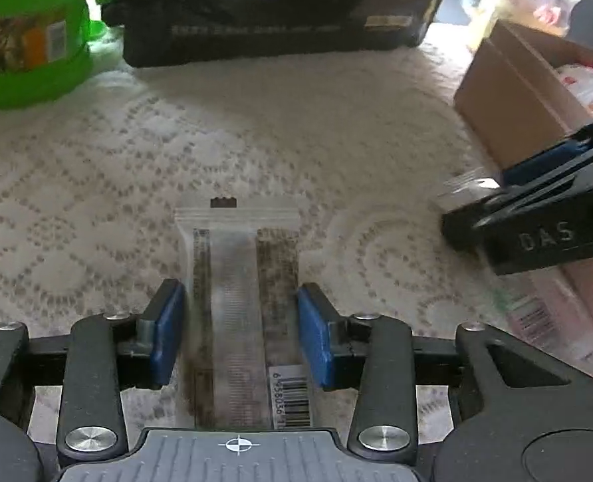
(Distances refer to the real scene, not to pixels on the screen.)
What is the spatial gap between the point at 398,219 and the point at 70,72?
6.79 inches

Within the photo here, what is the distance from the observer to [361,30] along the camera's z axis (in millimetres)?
306

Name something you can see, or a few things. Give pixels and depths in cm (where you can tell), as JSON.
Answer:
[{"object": "green candy dispenser", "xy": [13, 2], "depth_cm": 17.2}, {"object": "small brown-and-clear snack packet", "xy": [242, 288]}]

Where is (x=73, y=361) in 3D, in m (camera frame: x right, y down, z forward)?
(-0.039, 0.023, 0.081)

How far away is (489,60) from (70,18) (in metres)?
0.24

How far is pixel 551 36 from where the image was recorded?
0.943ft

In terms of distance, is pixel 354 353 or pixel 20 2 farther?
pixel 20 2

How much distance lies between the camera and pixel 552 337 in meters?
0.21

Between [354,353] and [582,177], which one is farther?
[582,177]

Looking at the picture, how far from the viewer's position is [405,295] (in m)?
0.20

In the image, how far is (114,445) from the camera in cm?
6.3

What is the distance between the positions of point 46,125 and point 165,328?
0.461ft

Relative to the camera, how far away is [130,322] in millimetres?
106

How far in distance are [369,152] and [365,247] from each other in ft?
0.21

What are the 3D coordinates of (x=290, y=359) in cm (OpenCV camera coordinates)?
(-0.1, 3.3, 13.7)

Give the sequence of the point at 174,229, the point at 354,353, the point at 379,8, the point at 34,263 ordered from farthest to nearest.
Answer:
1. the point at 379,8
2. the point at 174,229
3. the point at 34,263
4. the point at 354,353

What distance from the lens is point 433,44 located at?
0.38m

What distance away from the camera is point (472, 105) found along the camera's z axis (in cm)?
29.7
